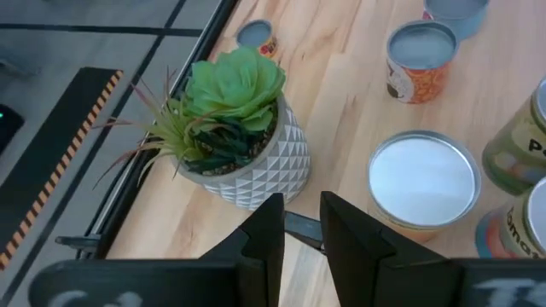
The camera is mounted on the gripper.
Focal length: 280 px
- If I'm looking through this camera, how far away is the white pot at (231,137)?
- 23.0 cm
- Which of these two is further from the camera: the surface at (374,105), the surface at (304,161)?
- The surface at (374,105)
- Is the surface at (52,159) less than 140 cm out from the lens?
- No
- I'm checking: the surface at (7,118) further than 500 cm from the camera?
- No
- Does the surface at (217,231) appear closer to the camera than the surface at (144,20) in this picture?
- Yes
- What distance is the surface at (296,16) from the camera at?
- 49.0 cm
